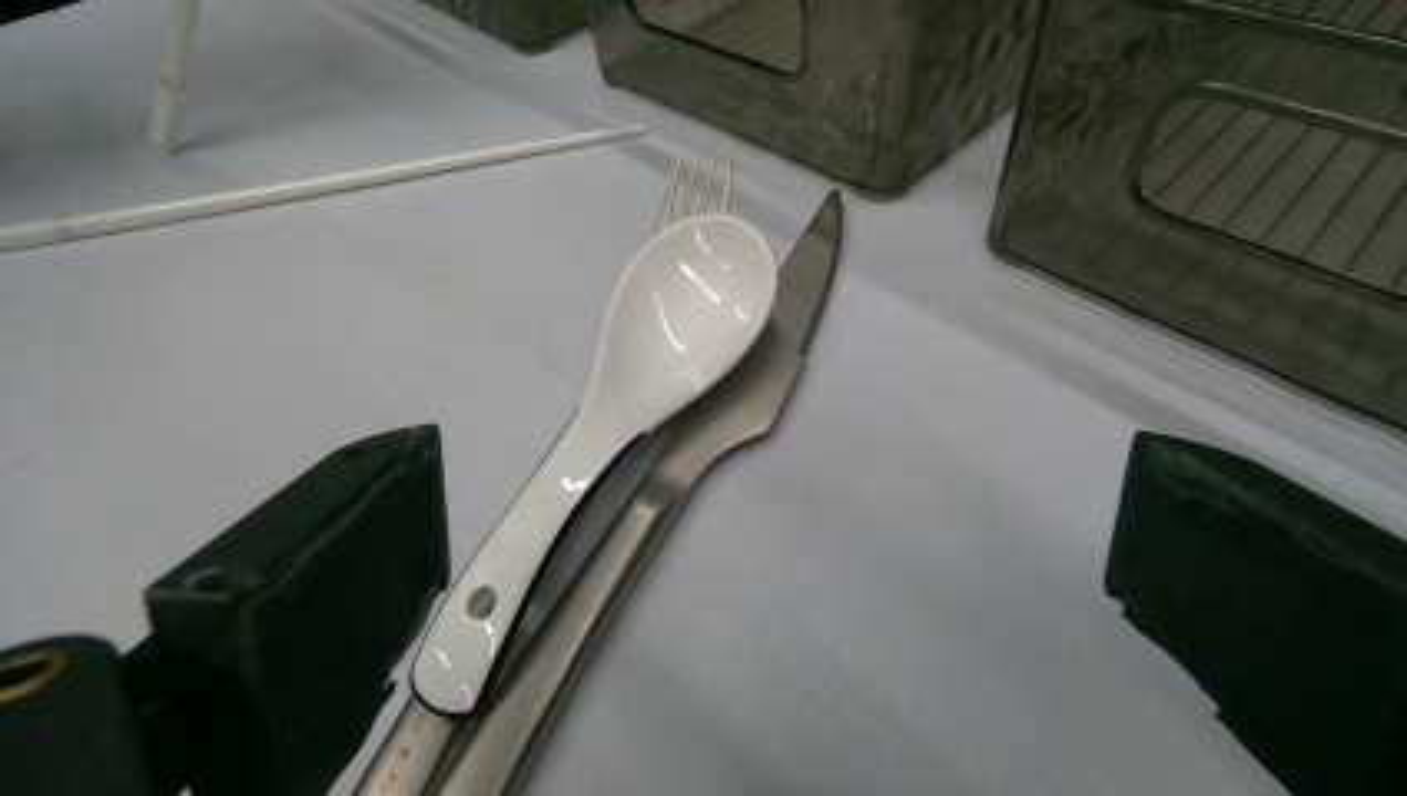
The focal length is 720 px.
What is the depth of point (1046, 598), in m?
0.142
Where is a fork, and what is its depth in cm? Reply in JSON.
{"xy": [426, 737], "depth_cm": 13.6}
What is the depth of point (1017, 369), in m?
0.180
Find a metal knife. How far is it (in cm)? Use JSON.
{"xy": [731, 419], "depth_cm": 17.9}
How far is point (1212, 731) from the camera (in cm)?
12.4
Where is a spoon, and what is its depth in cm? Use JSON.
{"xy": [695, 290], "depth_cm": 18.8}
